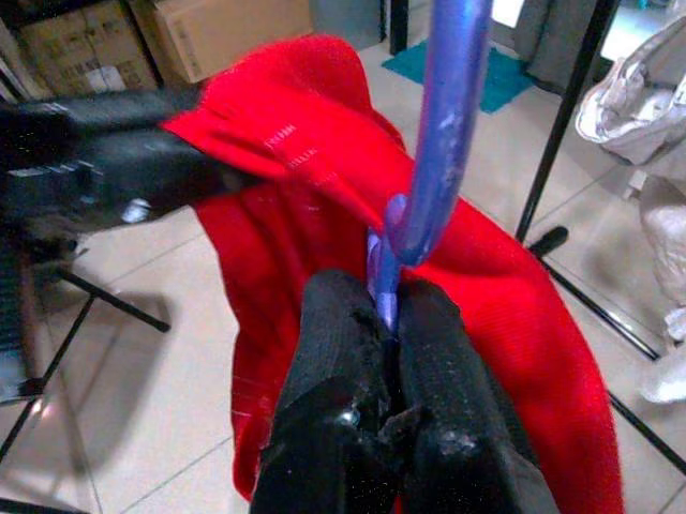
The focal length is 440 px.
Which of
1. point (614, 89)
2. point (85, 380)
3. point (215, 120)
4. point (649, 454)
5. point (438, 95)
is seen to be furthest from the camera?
point (85, 380)

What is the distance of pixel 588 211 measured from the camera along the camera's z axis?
3.396 ft

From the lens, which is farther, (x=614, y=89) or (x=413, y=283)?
(x=614, y=89)

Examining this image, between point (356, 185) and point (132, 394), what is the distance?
3.173 ft

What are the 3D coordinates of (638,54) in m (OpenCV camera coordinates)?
(0.345, -0.234, 0.508)

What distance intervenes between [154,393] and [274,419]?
3.097ft

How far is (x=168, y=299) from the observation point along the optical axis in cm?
102.3

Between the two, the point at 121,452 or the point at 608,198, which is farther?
the point at 608,198

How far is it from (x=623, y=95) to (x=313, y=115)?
0.58 m

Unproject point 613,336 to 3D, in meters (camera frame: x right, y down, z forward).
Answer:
(0.530, 0.163, 0.849)

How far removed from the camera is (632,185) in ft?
3.30

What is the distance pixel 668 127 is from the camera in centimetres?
44.2

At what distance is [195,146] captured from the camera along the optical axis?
113mm

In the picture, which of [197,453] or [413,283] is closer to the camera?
[413,283]

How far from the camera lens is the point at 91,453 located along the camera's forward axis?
84.3 cm

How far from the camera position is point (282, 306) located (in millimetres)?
156

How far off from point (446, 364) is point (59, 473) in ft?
3.41

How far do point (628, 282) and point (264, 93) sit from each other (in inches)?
40.12

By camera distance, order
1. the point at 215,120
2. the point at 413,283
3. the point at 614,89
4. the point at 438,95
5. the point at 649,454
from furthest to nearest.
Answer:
1. the point at 649,454
2. the point at 614,89
3. the point at 215,120
4. the point at 413,283
5. the point at 438,95

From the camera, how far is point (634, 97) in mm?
538

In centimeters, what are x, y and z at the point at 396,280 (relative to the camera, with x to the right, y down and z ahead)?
(1.0, 0.5, 7.9)

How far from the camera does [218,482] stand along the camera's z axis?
78.0cm

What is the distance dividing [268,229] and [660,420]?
0.90 meters
